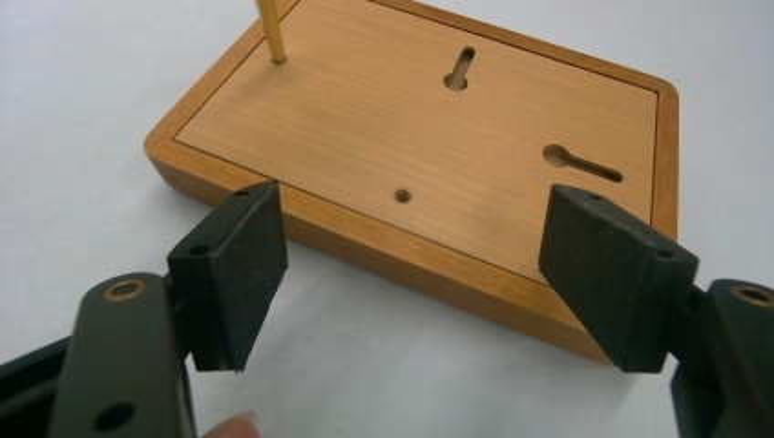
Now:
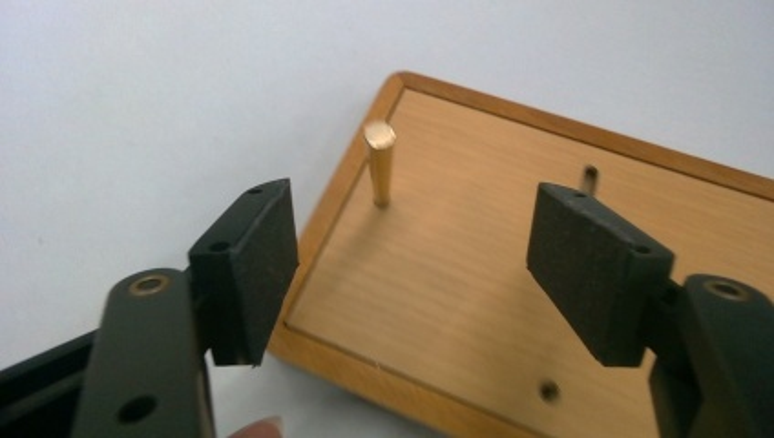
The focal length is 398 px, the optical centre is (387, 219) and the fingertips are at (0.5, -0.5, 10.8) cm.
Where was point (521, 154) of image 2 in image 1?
[409, 35]
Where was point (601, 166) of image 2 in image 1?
[478, 48]
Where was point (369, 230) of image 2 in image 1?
[264, 79]
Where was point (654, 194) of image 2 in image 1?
[521, 70]
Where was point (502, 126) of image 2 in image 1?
[395, 15]
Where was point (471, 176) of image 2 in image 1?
[364, 47]
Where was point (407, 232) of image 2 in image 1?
[302, 83]
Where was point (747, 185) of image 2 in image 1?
[598, 67]
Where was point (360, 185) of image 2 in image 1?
[261, 47]
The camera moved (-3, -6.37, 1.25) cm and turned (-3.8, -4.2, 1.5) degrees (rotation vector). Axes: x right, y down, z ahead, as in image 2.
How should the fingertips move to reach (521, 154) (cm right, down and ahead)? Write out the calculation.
Same point in image 1: (409, 35)
Lens distortion: small
Without the rotation = (409, 35) rotated by (3.8, 4.2, -1.5) degrees = (434, 0)
Shift in y = 0 - 154 = -154 px
Pixels from centre = 0 - 219 = -219 px
Depth = (focal length * move down - pixels from centre * move ahead) / shift = (398 * (-6.37) - (-219) * 1.25) / (-154) = (-2535.26 - (-273.75)) / (-154) = -2261.51 / (-154) = 14.7 cm
Right of the camera = (x - centre x) * depth / focal length = (521 - 387) * 14.7 / 398 = 4.9 cm
Down from the camera = (y - centre y) * depth / focal length = (154 - 219) * 14.7 / 398 = -2.4 cm
From the fingertips = (right, down, depth) - fingertips = (4.9, -2.4, 14.7) - (0.5, -0.5, 10.8) = (4.4, -1.9, 3.9) cm
Would closing now pinch that exact spot? no
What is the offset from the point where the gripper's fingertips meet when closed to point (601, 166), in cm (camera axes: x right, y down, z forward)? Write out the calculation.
Same point in image 1: (478, 48)
Lens distortion: small
Without the rotation = (478, 48) rotated by (3.8, 4.2, -1.5) degrees = (508, 9)
Shift in y = 9 - 166 = -157 px
Pixels from centre = 9 - 219 = -210 px
Depth = (focal length * move down - pixels from centre * move ahead) / shift = (398 * (-6.37) - (-210) * 1.25) / (-157) = (-2535.26 - (-262.5)) / (-157) = -2272.76 / (-157) = 14.5 cm
Right of the camera = (x - centre x) * depth / focal length = (601 - 387) * 14.5 / 398 = 7.8 cm
Down from the camera = (y - centre y) * depth / focal length = (166 - 219) * 14.5 / 398 = -1.9 cm
From the fingertips = (right, down, depth) - fingertips = (7.8, -1.9, 14.5) - (0.5, -0.5, 10.8) = (7.3, -1.4, 3.7) cm
Would closing now pinch that exact spot? no
